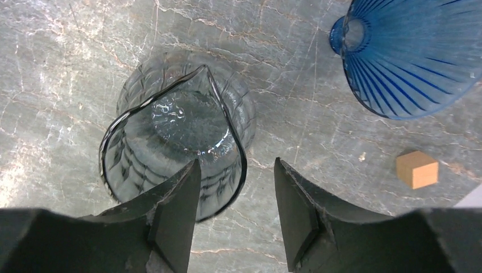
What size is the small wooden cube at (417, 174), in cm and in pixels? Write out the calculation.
Actual span ≈ 3.7 cm
Endpoints: (417, 151), (417, 187)
Apparent span = 187 − 151 = 36 px
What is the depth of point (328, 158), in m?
0.247
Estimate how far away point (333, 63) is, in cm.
21.0
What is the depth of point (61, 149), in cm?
21.6
